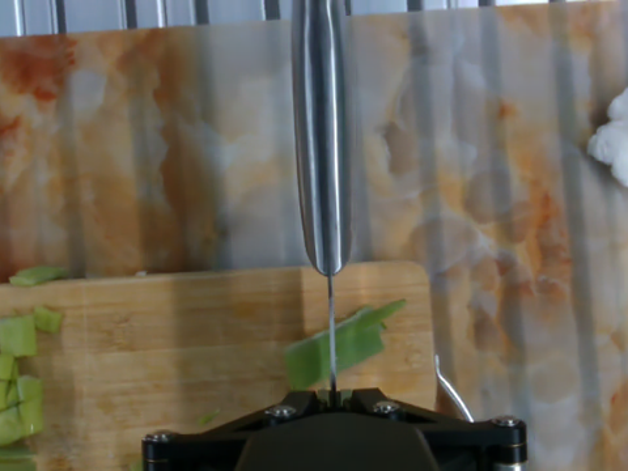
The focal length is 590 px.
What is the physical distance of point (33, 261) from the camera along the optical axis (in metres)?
0.338

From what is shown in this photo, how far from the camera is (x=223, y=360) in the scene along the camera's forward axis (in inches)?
12.55

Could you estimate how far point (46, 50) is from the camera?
13.37 inches

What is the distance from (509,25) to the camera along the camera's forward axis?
0.332 metres

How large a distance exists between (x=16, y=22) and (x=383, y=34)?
20.7 cm

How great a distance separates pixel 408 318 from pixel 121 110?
19.7 centimetres

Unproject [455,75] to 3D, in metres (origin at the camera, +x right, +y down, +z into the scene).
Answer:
(0.080, -0.090, 0.332)

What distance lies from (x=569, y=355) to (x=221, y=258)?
0.204 meters

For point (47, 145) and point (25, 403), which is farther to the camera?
point (47, 145)

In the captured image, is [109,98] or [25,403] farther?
[109,98]

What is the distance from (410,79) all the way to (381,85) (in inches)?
0.66

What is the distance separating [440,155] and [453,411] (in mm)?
145

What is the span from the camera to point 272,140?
335 mm

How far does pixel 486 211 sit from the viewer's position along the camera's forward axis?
1.086 feet

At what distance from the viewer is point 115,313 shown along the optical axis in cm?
32.0

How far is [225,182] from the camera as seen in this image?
33.6 cm

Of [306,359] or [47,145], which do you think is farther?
[47,145]

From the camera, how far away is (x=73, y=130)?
339 millimetres

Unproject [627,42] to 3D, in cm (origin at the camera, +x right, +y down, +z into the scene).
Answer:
(17.7, -10.9, 32.9)

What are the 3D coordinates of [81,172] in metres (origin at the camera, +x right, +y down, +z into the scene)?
(-0.130, -0.035, 0.338)

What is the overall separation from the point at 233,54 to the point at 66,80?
0.310 feet
